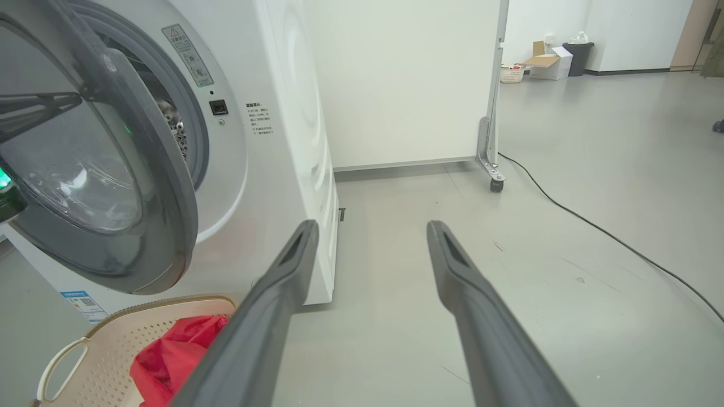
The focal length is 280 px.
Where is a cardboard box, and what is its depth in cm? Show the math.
Pixel: (551, 64)
Edges: (530, 58), (570, 68)
Apparent size = √((570 − 530)² + (68 − 58)²) = 41 px
Real size ≈ 36.1 cm
Depth = focal length × real size / apparent size = 280 × 36.1 / 41 = 246.5 cm
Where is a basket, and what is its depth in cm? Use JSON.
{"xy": [99, 385], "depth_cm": 46.3}
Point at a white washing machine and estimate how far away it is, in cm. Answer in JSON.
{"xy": [224, 128], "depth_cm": 41.7}
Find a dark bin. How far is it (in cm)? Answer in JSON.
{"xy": [579, 50], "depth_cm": 241.9}
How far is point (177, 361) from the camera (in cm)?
41.8
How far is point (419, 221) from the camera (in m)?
0.900
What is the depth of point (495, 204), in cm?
93.7
